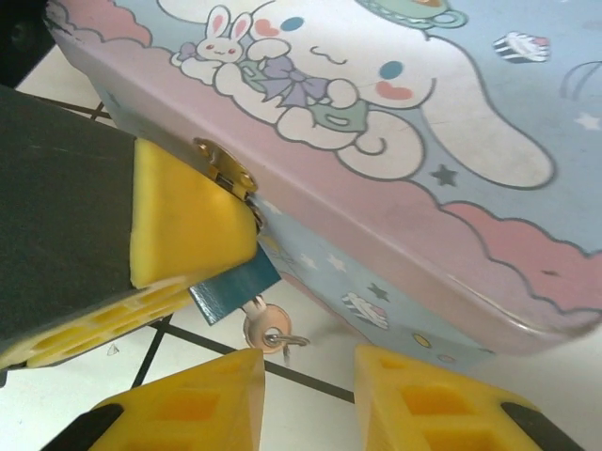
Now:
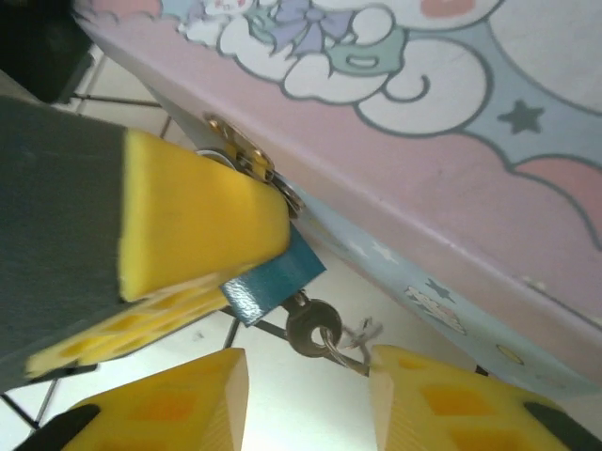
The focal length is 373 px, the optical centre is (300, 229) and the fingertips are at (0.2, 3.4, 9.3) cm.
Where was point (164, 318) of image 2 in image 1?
[131, 316]
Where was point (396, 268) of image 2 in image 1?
[343, 277]
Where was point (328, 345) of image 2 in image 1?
[280, 343]
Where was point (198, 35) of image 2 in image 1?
[193, 71]
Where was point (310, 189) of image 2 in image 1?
[290, 210]
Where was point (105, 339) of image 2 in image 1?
[77, 333]
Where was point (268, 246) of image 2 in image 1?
[243, 253]
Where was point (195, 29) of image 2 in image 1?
[189, 66]
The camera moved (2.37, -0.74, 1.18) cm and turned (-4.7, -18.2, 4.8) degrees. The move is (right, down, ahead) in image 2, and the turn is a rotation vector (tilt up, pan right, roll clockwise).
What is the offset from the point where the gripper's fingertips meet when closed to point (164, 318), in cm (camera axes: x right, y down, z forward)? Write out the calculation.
Match in image 1: (131, 316)
Lens distortion: small
Without the rotation = (131, 316) rotated by (4.7, 18.2, -4.8) degrees = (267, 286)
Shift in x = 267 - 164 = 103 px
Pixels from centre = 267 - 300 = -33 px
Depth = (focal length · move right - pixels from centre · move ahead) / shift = (373 · 2.37 - (-33) · 1.18) / 103 = (884.01 - (-38.94)) / 103 = 922.95 / 103 = 9.0 cm
Right of the camera = (x - centre x) · depth / focal length = (164 - 300) · 9.0 / 373 = -3.3 cm
Down from the camera = (y - centre y) · depth / focal length = (318 - 229) · 9.0 / 373 = 2.1 cm
From the fingertips = (right, down, depth) - fingertips = (-3.3, 2.1, 9.0) - (0.2, 3.4, 9.3) = (-3.5, -1.3, -0.3) cm
Is that point where the fingertips would close? maybe
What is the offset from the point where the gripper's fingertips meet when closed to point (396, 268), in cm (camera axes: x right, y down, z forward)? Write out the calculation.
Match in image 1: (343, 277)
Lens distortion: small
Without the rotation = (343, 277) rotated by (4.7, 18.2, -4.8) degrees = (474, 240)
Shift in x = 474 - 396 = 78 px
Pixels from centre = 474 - 300 = 174 px
Depth = (focal length · move right - pixels from centre · move ahead) / shift = (373 · 2.37 - 174 · 1.18) / 78 = (884.01 - 205.32) / 78 = 678.69 / 78 = 8.7 cm
Right of the camera = (x - centre x) · depth / focal length = (396 - 300) · 8.7 / 373 = 2.2 cm
Down from the camera = (y - centre y) · depth / focal length = (268 - 229) · 8.7 / 373 = 0.9 cm
From the fingertips = (right, down, depth) - fingertips = (2.2, 0.9, 8.7) - (0.2, 3.4, 9.3) = (2.0, -2.5, -0.6) cm
Is that point where the fingertips would close? no
